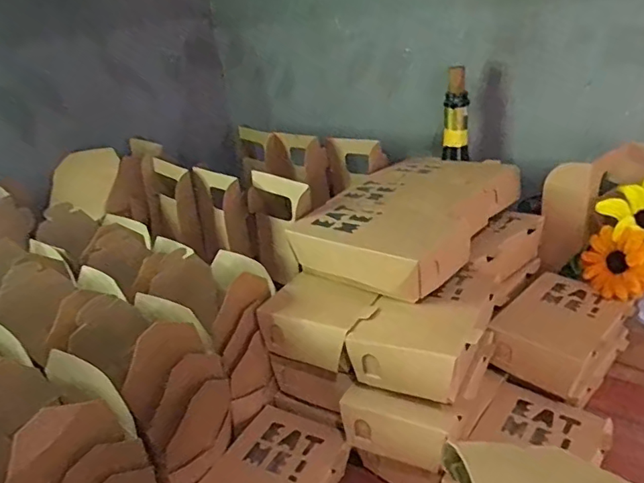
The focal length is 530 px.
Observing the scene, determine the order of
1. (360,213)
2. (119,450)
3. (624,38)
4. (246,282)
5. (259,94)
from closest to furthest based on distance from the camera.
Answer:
1. (119,450)
2. (246,282)
3. (360,213)
4. (624,38)
5. (259,94)

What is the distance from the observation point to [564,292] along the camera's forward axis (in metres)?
0.559

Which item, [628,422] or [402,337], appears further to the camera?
[628,422]

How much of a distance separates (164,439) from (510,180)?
46.2 centimetres

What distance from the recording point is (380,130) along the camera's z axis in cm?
84.4

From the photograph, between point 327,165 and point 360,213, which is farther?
point 327,165

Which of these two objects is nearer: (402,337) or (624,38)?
(402,337)

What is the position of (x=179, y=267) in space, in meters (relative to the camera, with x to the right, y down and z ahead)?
(-0.135, 0.024, 0.499)

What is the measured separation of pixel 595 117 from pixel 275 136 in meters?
0.431

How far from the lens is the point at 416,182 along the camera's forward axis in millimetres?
597

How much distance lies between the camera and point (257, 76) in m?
1.040

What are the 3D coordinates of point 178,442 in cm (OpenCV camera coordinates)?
(-10.9, 15.2, 40.1)

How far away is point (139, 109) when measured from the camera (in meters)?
0.864

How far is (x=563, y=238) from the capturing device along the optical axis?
0.595m

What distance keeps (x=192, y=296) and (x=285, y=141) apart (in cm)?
36.7

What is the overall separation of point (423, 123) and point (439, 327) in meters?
0.477

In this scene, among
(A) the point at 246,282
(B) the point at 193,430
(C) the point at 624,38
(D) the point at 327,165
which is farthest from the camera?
(D) the point at 327,165

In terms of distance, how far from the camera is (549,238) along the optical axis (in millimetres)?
600

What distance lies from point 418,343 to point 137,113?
656 mm

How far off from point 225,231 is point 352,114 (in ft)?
1.097

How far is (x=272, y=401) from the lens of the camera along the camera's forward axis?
1.695ft

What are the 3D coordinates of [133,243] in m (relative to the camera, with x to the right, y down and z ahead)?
(-0.213, 0.003, 0.598)

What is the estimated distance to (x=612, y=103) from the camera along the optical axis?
61.5 centimetres
